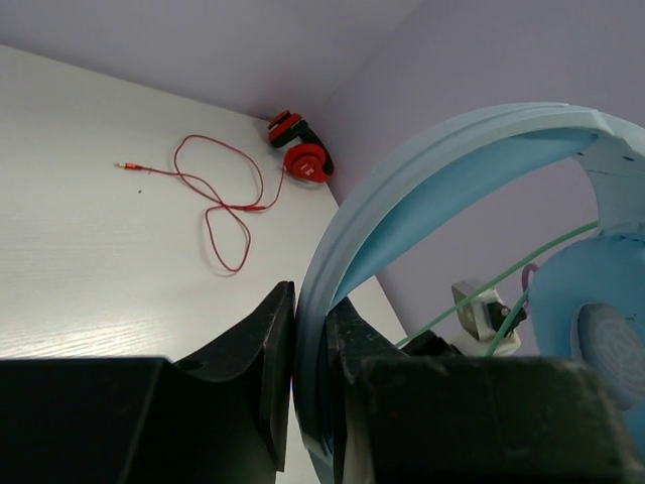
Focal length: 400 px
### Tell me the distance between the bench at (91,252) and the spot at pixel (11,135).
Looks like 168 mm.

### Who's farther from the camera here, the spot at pixel (222,74) or the bench at (91,252)?
The spot at pixel (222,74) is deeper.

### Work out whether the spot at pixel (527,144) or the spot at pixel (11,135) is the more distant one.
The more distant is the spot at pixel (11,135).

### closer to camera: the spot at pixel (175,444) or the spot at pixel (214,61)?
Going with the spot at pixel (175,444).

